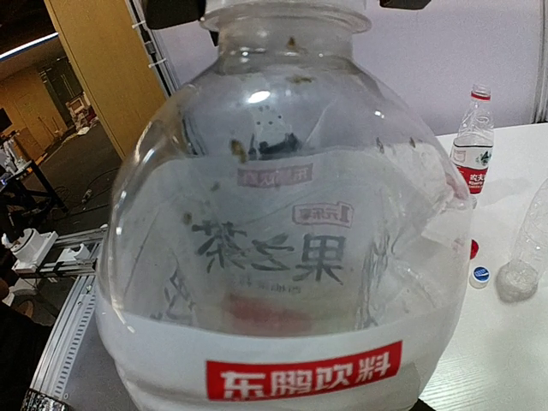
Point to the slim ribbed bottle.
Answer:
(527, 249)

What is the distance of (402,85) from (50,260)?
1100mm

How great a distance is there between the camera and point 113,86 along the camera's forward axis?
4.244 feet

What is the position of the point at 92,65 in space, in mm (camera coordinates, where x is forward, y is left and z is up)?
(1207, 891, 716)

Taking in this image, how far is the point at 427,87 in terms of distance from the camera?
60.6 cm

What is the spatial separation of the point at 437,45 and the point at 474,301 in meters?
0.558

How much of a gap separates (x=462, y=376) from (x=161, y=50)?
0.846 metres

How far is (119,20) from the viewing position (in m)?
1.102

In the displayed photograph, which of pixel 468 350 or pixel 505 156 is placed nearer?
pixel 468 350

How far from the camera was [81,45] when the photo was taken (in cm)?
112.9

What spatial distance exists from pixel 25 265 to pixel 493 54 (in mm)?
1463

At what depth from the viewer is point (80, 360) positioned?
0.436 meters

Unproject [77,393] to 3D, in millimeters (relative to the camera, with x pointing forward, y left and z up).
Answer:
(380, 343, -338)

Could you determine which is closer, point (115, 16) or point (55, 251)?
point (55, 251)

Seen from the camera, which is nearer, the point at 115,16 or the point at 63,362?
the point at 63,362

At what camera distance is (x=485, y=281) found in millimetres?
331

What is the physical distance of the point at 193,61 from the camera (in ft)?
2.102

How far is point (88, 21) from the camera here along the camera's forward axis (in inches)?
41.99
